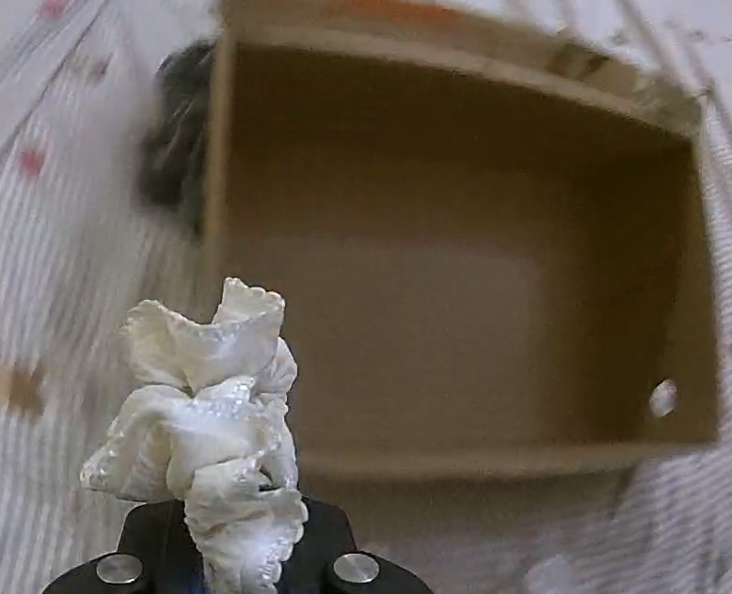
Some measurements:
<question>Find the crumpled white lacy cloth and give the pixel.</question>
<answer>(x=212, y=415)</answer>
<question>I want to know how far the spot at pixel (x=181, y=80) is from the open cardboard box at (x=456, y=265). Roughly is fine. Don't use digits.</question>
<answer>Twenty-one centimetres</answer>
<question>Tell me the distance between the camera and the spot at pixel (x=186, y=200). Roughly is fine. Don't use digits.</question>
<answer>Thirty-five centimetres</answer>
